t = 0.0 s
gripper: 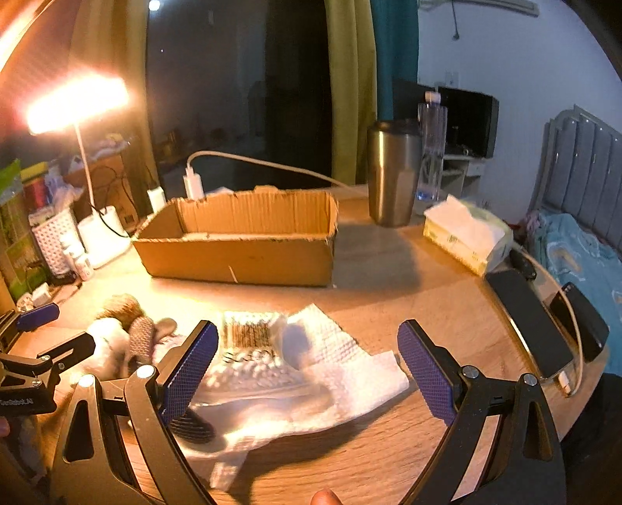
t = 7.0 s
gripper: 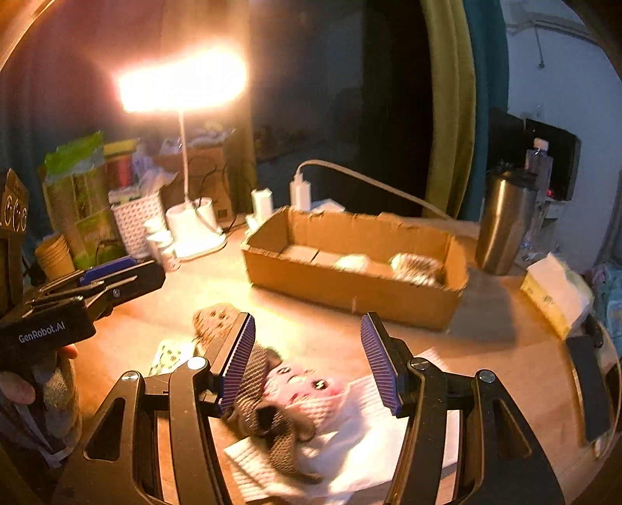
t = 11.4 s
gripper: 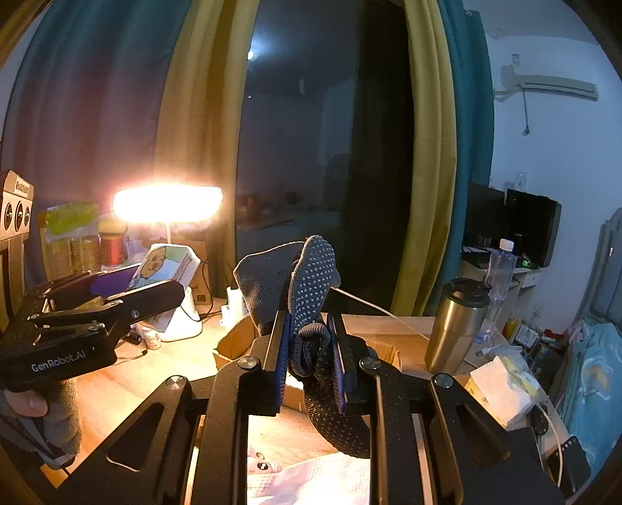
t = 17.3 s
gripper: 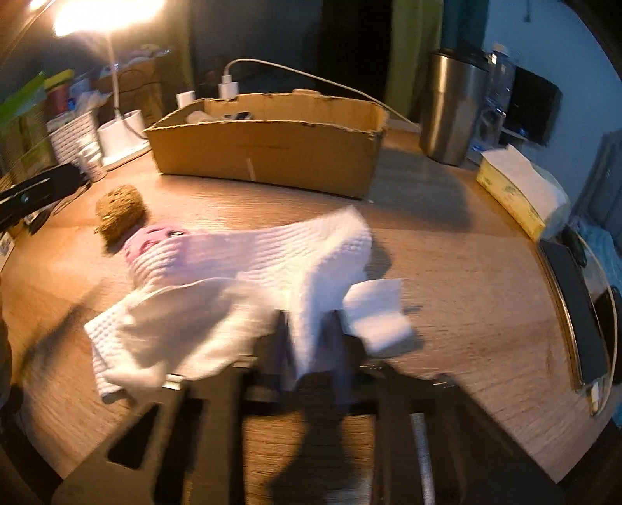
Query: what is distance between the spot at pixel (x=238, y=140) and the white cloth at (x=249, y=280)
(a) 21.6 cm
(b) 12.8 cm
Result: b
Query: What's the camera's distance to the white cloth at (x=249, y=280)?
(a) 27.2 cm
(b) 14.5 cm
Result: b
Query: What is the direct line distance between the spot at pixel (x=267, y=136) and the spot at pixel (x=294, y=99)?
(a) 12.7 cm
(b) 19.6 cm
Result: a
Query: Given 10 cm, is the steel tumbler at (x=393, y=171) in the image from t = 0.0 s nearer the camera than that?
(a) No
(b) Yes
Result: a
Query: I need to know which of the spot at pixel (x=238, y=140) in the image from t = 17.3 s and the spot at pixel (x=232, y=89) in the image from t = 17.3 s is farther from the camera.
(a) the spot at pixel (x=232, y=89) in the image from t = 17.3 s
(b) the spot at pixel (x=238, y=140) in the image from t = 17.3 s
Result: a
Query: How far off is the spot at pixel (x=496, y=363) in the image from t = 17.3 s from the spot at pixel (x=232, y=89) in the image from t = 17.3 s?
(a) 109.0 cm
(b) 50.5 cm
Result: b
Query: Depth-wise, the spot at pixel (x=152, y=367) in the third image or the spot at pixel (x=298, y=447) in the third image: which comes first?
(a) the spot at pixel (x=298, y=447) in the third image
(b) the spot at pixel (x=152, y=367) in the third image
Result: a
